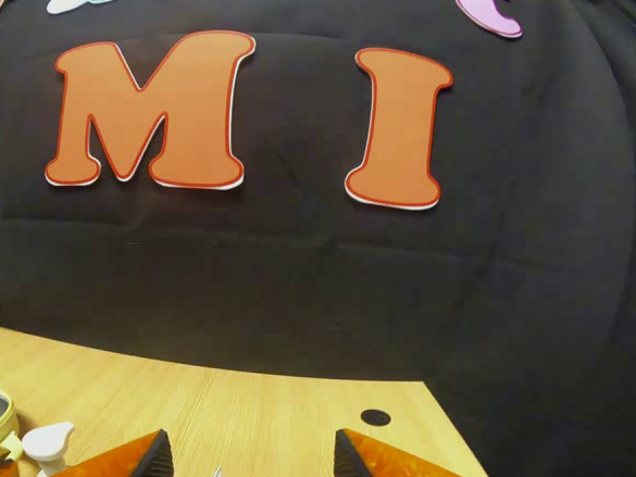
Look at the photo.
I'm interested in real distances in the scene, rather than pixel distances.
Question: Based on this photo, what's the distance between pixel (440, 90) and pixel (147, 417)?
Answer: 74.6 centimetres

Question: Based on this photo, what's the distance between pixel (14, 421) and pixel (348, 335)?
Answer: 54.7 centimetres

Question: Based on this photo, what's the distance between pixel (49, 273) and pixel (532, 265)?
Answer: 90.8 centimetres

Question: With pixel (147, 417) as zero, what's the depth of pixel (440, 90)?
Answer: 11.7 centimetres

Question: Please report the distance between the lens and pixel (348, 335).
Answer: 57.6 centimetres

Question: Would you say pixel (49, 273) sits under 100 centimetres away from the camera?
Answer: Yes

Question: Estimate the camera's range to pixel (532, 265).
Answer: 57.4 centimetres

